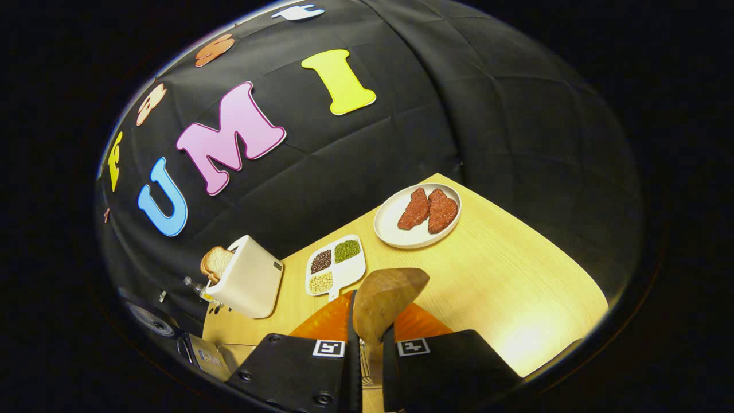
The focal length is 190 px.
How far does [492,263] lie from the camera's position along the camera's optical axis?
9.20 inches

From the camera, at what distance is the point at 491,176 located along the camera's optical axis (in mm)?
640

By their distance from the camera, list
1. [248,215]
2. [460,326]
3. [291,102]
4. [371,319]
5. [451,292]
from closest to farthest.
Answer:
1. [371,319]
2. [460,326]
3. [451,292]
4. [291,102]
5. [248,215]

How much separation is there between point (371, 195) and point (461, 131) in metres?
0.47

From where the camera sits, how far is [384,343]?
0.226 ft

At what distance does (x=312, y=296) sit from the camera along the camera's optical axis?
35.6 centimetres

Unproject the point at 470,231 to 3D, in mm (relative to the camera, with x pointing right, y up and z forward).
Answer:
(192, -43, 306)

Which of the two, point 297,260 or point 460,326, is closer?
point 460,326

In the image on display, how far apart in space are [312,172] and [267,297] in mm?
438

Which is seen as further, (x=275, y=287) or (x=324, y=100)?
(x=324, y=100)

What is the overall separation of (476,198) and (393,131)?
0.39 meters

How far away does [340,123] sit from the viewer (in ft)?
1.71

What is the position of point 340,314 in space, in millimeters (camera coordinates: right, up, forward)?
(-17, -74, 99)

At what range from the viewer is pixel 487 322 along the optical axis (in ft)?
0.54

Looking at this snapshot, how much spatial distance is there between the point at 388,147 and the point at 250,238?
0.54 m

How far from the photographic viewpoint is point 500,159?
0.56 m

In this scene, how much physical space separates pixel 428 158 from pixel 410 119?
185 mm

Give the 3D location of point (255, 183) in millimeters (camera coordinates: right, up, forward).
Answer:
(-363, 102, 507)

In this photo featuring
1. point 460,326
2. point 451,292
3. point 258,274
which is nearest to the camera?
point 460,326

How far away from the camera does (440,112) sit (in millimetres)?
596

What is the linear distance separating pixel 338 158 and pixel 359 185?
0.423ft

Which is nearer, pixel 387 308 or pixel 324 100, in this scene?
pixel 387 308
